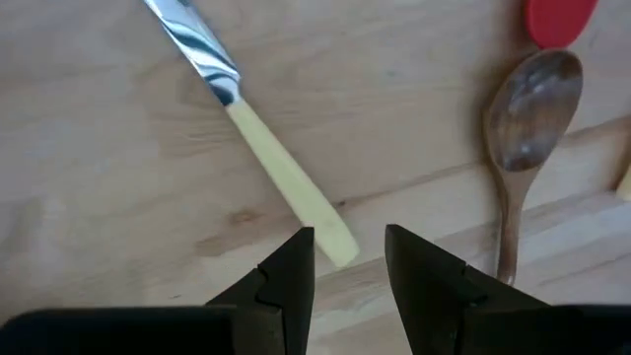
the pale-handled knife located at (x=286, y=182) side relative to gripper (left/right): left
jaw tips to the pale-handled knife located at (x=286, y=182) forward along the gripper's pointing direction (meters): 0.061
